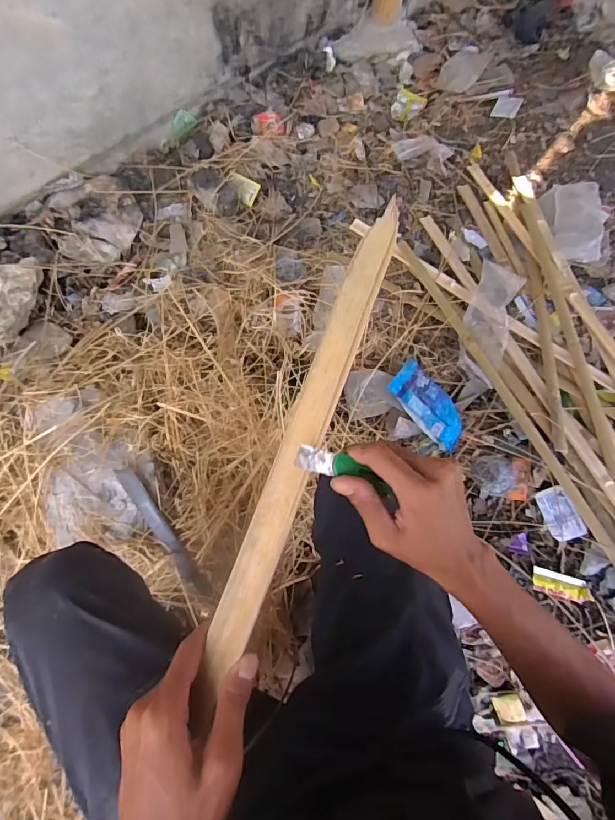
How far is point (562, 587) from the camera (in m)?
0.87
